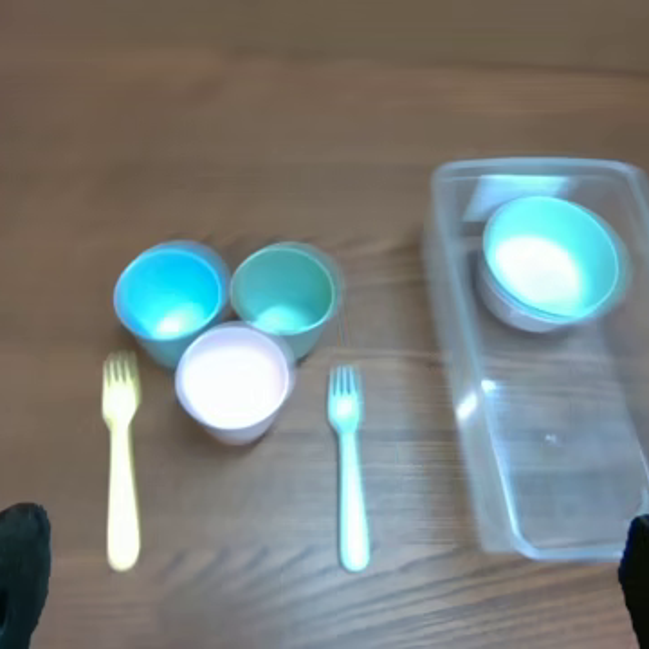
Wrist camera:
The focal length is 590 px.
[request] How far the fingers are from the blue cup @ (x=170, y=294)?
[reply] Roughly 400 millimeters.
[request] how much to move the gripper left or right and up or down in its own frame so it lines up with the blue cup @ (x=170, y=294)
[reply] 135 millimeters to the left and 111 millimeters down.
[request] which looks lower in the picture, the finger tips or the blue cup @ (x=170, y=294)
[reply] The finger tips.
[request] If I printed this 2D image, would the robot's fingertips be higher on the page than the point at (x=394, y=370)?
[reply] No.
